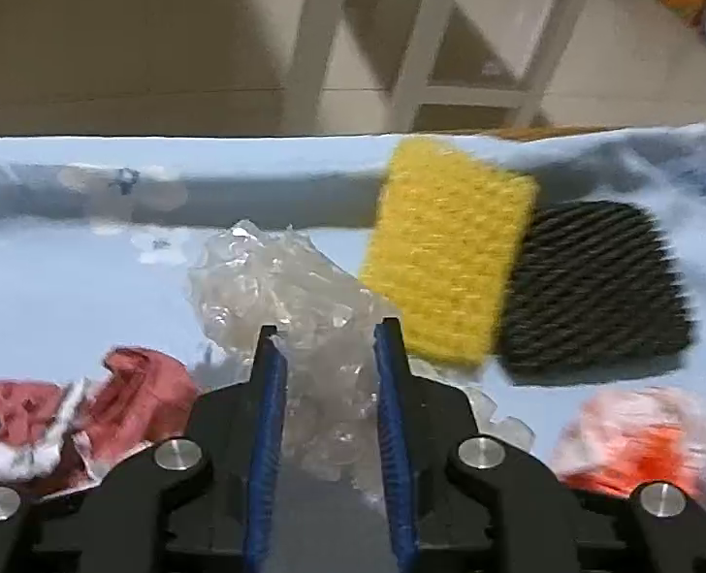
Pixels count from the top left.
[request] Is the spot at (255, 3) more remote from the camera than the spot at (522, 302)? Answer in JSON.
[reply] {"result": true}
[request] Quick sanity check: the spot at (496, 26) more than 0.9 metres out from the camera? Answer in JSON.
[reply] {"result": true}
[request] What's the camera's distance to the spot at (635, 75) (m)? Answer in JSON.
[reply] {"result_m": 1.559}
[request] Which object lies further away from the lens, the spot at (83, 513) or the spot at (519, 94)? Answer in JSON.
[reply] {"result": "spot at (519, 94)"}
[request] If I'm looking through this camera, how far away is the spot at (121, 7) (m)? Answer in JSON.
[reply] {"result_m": 1.172}
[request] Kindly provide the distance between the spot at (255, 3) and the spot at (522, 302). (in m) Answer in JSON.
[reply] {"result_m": 1.309}
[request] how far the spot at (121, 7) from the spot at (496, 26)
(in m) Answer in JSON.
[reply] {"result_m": 0.997}
